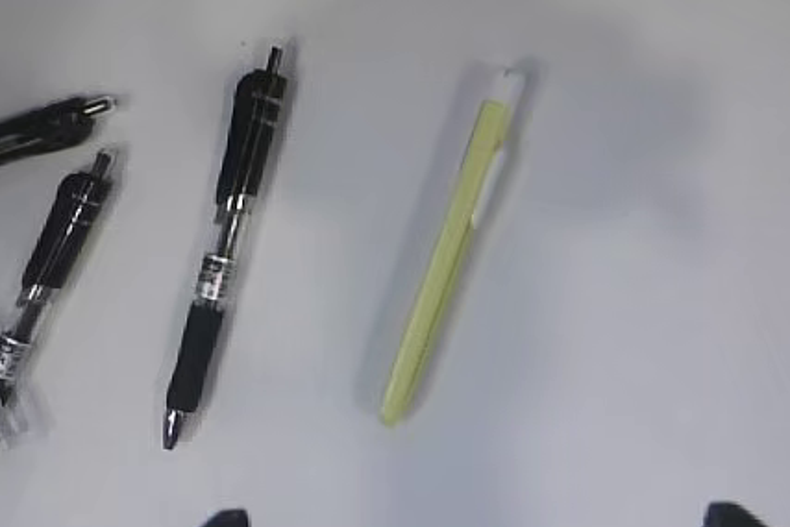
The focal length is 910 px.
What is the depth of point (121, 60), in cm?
32.8
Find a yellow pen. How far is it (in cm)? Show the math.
Pixel: (483, 159)
Opposite edges: (394, 424), (514, 70)
Size in the image = sqrt((514 - 394)^2 + (424 - 70)^2) = 374 px
Physical size: about 12.7 cm
Distance from the camera = focal length * physical size / size in the image = 910 * 12.7 / 374 = 30.9 cm
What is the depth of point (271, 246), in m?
0.33
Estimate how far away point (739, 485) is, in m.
0.31
